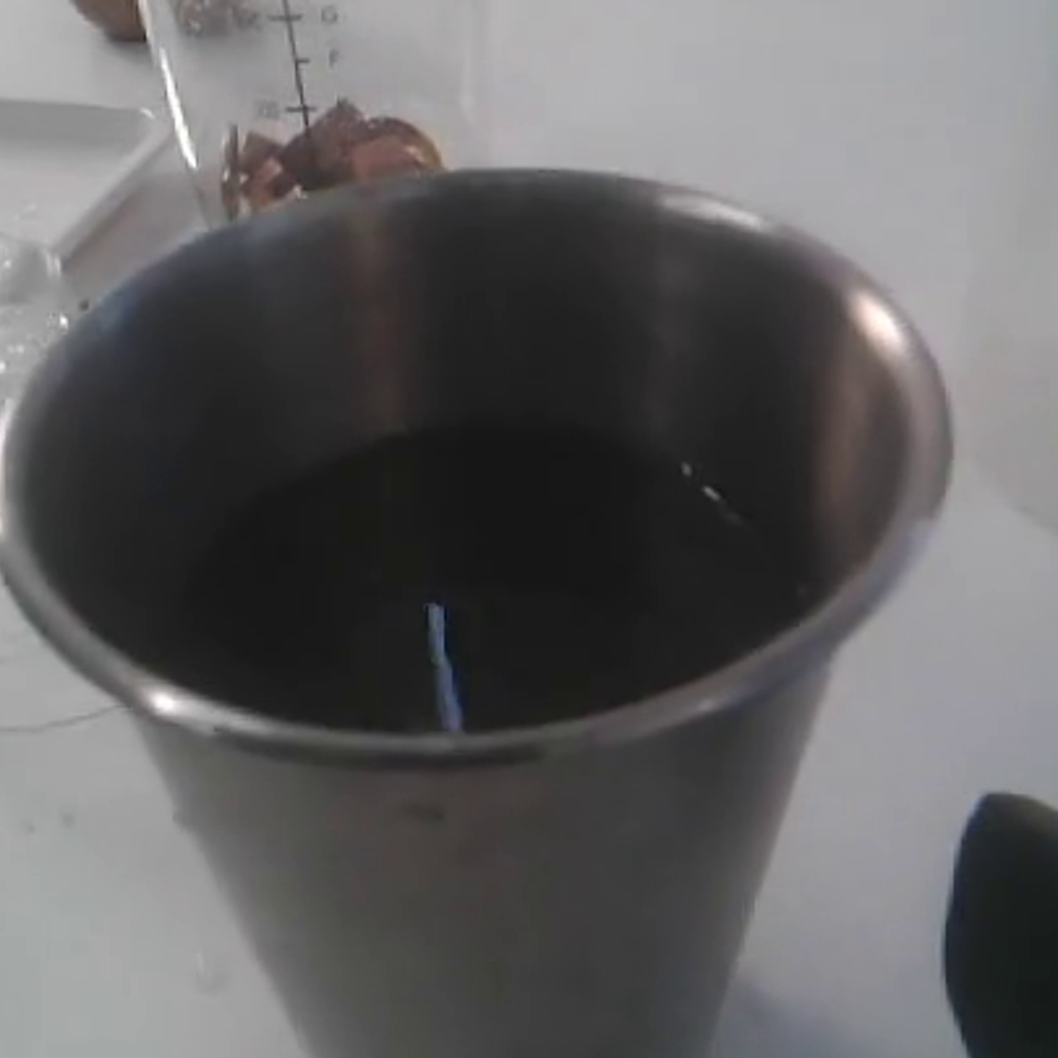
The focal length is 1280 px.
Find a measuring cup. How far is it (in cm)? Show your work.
Position in the image: (299, 97)
Edge pixels: (171, 111), (476, 111)
Span in the image = 476 - 171 = 305 px
Physical span ≈ 7.9 cm
Distance = focal length * physical span / span in the image = 1280 * 7.9 / 305 = 33.2 cm
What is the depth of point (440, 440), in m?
0.179
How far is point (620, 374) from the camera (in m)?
0.165
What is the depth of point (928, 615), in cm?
26.2
